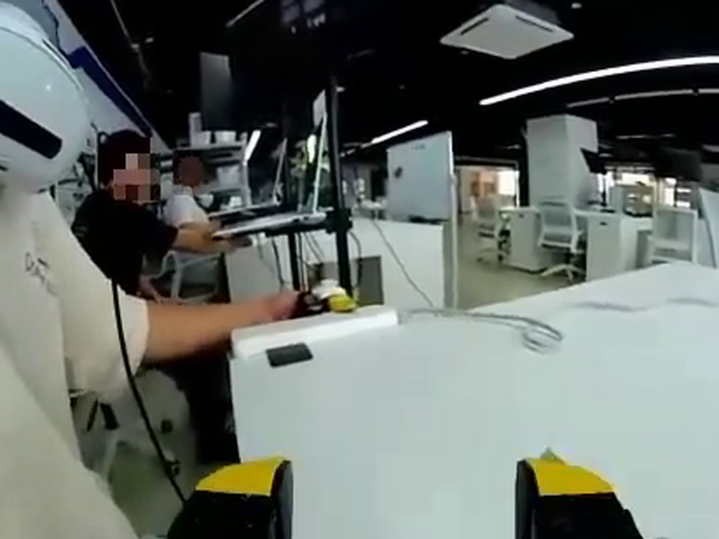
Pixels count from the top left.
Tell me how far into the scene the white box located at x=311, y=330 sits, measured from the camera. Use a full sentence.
The white box located at x=311, y=330 has a depth from the camera of 0.47 metres.
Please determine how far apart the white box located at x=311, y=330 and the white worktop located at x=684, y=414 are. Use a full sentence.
The distance of the white box located at x=311, y=330 from the white worktop located at x=684, y=414 is about 0.43 metres.
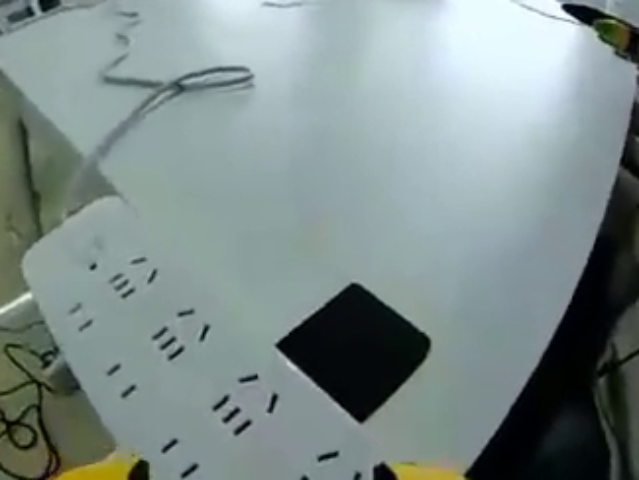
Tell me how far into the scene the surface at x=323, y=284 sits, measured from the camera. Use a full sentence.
The surface at x=323, y=284 has a depth from the camera of 0.20 metres.
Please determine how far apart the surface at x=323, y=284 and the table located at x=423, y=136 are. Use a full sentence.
The distance of the surface at x=323, y=284 from the table located at x=423, y=136 is about 0.17 metres.
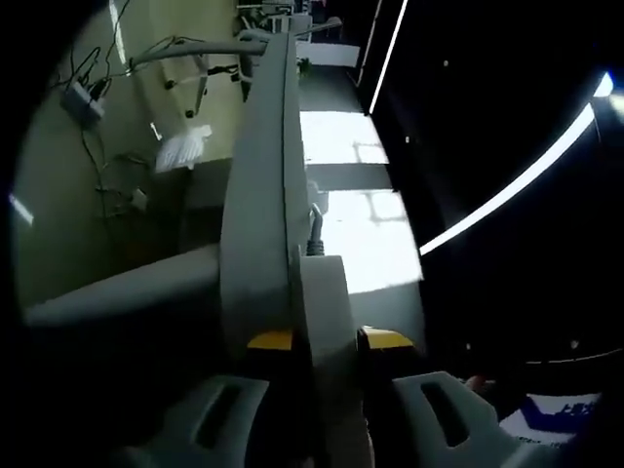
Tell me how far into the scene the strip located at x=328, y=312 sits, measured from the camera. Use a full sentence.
The strip located at x=328, y=312 has a depth from the camera of 0.11 metres.
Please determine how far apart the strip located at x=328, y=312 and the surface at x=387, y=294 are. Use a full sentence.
The distance of the strip located at x=328, y=312 from the surface at x=387, y=294 is about 3.19 metres.
